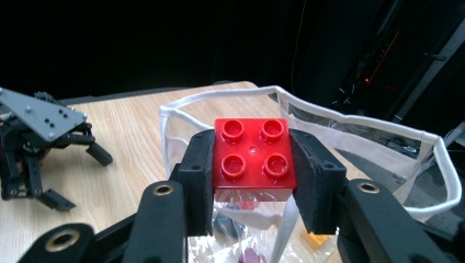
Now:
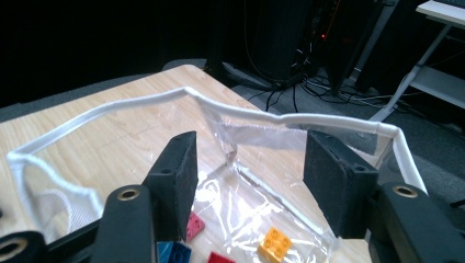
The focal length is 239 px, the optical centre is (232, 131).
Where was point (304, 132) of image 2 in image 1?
[358, 137]
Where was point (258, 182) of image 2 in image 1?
hidden
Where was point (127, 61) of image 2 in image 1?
[183, 75]
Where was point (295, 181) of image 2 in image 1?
hidden
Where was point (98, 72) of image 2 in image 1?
[156, 80]
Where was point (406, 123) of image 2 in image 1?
hidden
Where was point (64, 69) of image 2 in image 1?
[130, 73]
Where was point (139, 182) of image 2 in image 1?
hidden
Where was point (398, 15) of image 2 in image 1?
[448, 71]
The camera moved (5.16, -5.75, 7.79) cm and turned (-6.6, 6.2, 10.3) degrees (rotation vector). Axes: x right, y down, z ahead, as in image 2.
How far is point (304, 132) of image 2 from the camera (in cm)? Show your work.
Match in image 1: (358, 137)
Lens distortion: small
Corrected for the turn = (358, 137) rotated by (6.6, -6.2, -10.3) degrees = (324, 90)
Disparity in y = 90 - 132 = -42 px
Pixels from centre = 90 - 131 = -41 px
Depth = (focal length × move down - pixels from centre × move ahead) / disparity = (239 × (-5.75) - (-41) × 7.79) / (-42) = (-1374.25 - (-319.39)) / (-42) = -1054.86 / (-42) = 25.1 cm
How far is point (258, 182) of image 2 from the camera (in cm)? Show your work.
Match in image 1: hidden, so can't triangulate
Depth ≈ 37.8 cm
